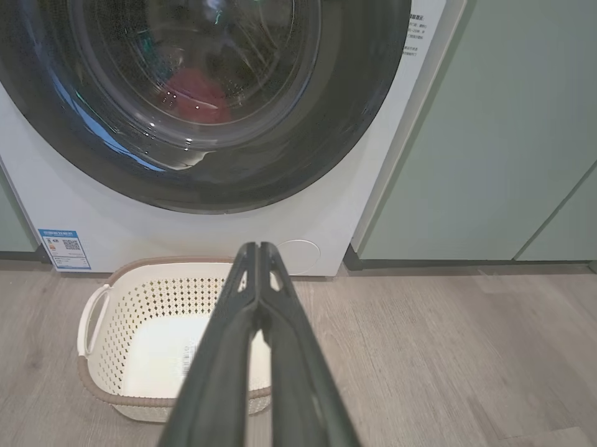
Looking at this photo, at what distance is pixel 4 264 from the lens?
606 millimetres

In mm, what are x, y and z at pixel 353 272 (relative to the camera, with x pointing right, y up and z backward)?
(134, -120, -775)

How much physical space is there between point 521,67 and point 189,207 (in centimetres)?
52.8

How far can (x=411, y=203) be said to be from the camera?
59.7 centimetres

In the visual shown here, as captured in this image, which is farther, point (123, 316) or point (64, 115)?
point (123, 316)

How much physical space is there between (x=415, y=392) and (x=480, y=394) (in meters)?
0.133

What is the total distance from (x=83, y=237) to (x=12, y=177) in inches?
5.88

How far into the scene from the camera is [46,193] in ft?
1.477

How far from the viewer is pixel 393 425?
1.730 ft

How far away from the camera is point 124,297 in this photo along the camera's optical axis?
0.488m

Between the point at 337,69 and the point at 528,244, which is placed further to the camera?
the point at 528,244

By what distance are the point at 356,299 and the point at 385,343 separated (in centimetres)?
10.8

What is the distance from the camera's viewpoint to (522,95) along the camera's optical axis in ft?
1.582

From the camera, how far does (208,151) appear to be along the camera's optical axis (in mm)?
435

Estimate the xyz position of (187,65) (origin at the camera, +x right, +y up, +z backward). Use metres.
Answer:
(-0.149, 0.214, -0.392)

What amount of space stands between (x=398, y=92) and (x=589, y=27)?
0.919 ft

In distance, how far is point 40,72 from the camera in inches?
12.53

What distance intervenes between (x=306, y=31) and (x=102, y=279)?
24.34 inches

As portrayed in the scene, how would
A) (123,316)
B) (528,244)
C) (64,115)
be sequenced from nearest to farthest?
(64,115) < (123,316) < (528,244)

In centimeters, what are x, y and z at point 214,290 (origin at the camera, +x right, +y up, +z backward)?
(-15.7, -12.6, -56.5)

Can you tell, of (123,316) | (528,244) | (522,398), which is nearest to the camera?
(123,316)

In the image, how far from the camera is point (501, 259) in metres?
0.790

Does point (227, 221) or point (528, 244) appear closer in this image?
point (227, 221)
